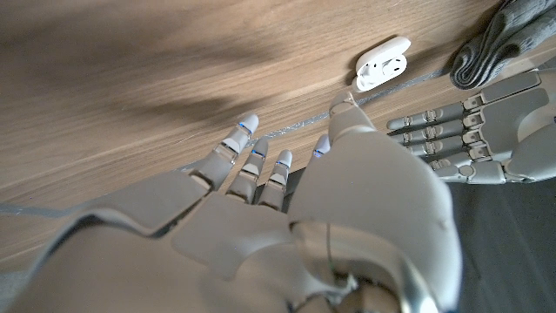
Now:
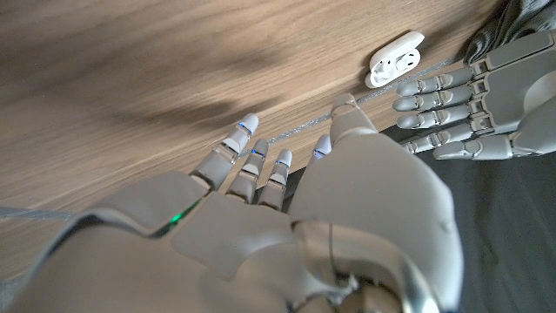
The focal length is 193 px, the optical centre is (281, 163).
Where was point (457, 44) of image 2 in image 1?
[443, 57]
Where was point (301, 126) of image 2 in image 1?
[287, 128]
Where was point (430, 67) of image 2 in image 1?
[417, 78]
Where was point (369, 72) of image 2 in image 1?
[355, 76]
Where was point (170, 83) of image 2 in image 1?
[132, 64]
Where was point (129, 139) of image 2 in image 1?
[88, 125]
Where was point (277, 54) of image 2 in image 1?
[255, 44]
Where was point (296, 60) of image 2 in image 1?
[277, 54]
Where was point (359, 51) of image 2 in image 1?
[345, 51]
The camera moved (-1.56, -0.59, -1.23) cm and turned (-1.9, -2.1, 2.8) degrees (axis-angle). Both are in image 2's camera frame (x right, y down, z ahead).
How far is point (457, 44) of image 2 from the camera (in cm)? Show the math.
Match in image 1: (443, 57)
Lens distortion: small, but non-square pixels can throw off triangulation
Depth by eye ≈ 29.9 cm
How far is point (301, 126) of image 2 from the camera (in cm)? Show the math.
Match in image 1: (287, 128)
Lens distortion: small
Corrected for the turn = (287, 128) rotated by (1.9, 2.1, -2.8) degrees = (292, 121)
Disparity in x = 292 - 301 = -9 px, too small to triangulate
Depth by eye ≈ 31.2 cm
